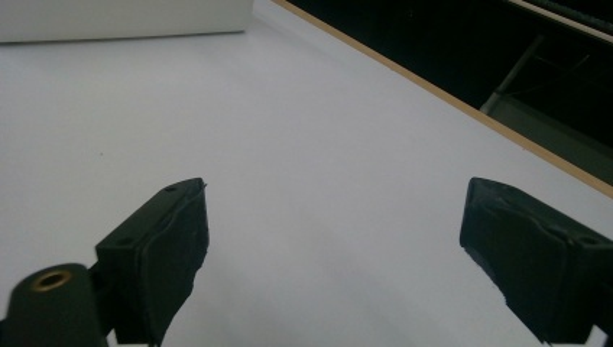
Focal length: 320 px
Quick one: the spot at pixel (558, 323) nearer the lens than the spot at pixel (240, 178)? True or false?
Answer:
True.
Quick one: the spot at pixel (91, 129) or the spot at pixel (583, 70), which is farther out from the camera?
Answer:
The spot at pixel (583, 70).
What's the camera's distance to the spot at pixel (301, 18) in inches?
Answer:
Roughly 21.8 inches.
